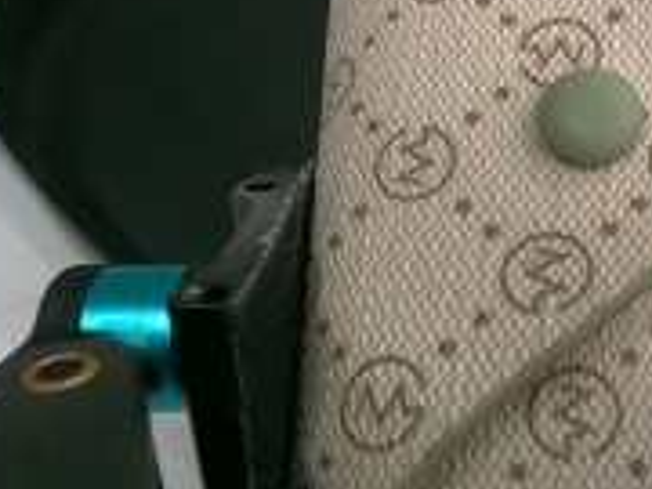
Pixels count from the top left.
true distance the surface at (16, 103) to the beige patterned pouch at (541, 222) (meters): 0.161
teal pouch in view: No.
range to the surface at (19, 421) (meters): 0.071
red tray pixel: Red tray not visible.
